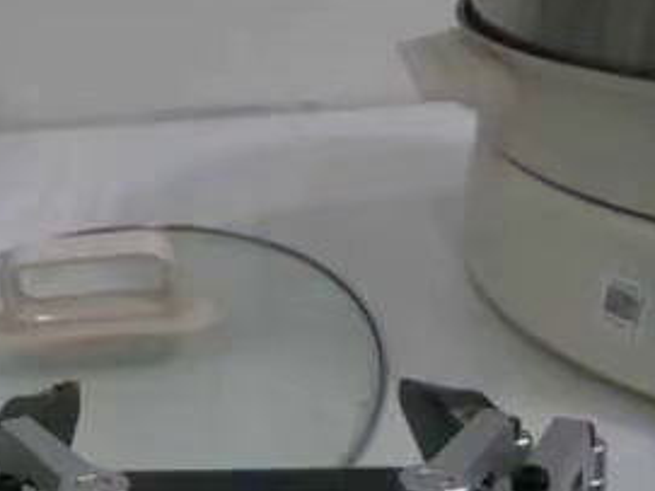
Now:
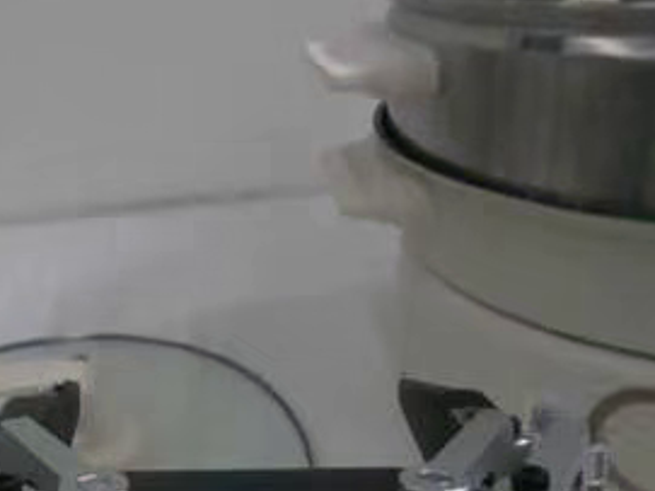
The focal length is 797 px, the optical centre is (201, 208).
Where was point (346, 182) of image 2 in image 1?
[427, 68]
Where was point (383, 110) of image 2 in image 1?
[466, 2]
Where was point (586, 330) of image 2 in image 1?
out of view
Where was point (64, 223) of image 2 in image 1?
[129, 127]
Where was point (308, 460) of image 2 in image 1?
[377, 352]
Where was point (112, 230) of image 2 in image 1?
[177, 135]
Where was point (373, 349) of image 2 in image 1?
[439, 247]
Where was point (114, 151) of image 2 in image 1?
[181, 56]
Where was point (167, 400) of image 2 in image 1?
[236, 285]
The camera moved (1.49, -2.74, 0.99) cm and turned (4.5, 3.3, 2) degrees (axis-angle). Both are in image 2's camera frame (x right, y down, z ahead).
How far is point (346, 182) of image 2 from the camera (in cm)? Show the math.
Match in image 1: (427, 68)
Lens distortion: small
Without the rotation = (427, 68) rotated by (-4.5, -3.3, -2) degrees = (372, 127)
Disparity in y = 127 − 182 = -55 px
Pixels from centre = 127 − 208 = -81 px
Depth = (focal length × move down − pixels from centre × move ahead) ÷ disparity = (797 × (-2.74) − (-81) × 0.99) ÷ (-55) = (-2183.78 − (-80.19)) ÷ (-55) = -2103.59 ÷ (-55) = 38.2 cm
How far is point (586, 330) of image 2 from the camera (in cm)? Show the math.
Match in image 1: out of view, so can't triangulate
Estimated depth ≈ 30.2 cm
